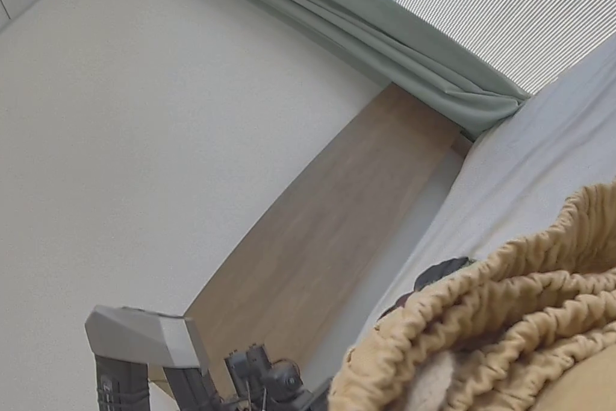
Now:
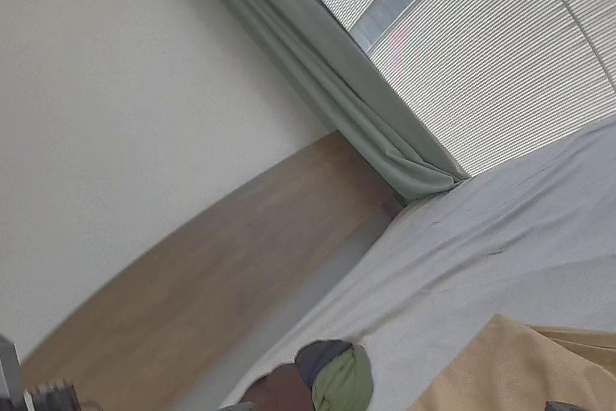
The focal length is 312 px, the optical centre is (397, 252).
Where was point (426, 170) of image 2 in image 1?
[488, 98]
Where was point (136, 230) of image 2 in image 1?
[232, 217]
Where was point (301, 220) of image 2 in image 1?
[381, 174]
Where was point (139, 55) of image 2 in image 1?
[185, 68]
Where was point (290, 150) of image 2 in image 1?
[352, 113]
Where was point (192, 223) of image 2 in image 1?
[282, 199]
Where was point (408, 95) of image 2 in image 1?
[451, 31]
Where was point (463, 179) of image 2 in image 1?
[525, 99]
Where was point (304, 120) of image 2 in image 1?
[357, 83]
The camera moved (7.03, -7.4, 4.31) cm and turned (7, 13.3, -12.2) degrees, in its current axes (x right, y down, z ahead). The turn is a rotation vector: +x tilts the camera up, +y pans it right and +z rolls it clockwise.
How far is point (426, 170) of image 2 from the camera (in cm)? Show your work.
In image 1: (488, 98)
Lens distortion: too large to triangulate
Estimated depth ≈ 122.2 cm
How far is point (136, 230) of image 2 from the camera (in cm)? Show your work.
In image 1: (232, 217)
Lens distortion: too large to triangulate
Estimated depth ≈ 79.6 cm
